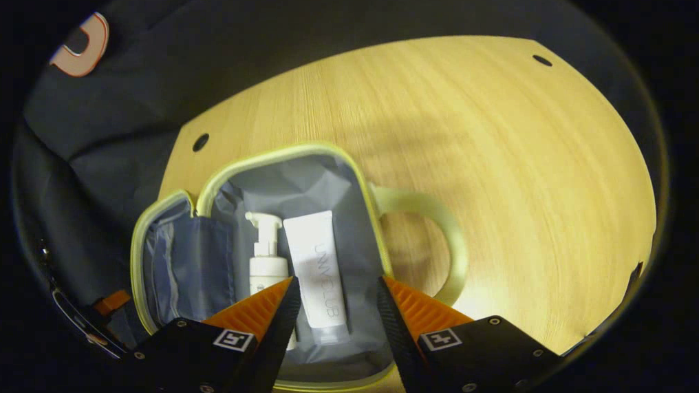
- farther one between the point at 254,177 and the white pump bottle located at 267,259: The point at 254,177
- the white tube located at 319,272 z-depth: 0.211 meters
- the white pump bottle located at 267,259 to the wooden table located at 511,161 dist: 0.310 meters
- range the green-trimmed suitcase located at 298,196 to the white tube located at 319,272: 0.105 meters
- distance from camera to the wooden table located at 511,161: 0.217 meters
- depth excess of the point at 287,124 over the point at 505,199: 0.115 meters
